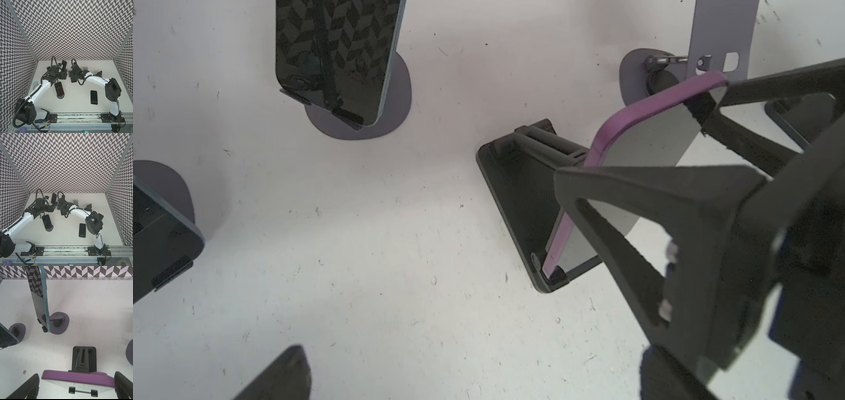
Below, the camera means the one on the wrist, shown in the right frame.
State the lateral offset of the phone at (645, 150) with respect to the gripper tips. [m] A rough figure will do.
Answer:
Maybe 0.08 meters right.
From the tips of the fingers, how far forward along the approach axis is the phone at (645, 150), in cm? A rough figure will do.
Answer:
10 centimeters more.
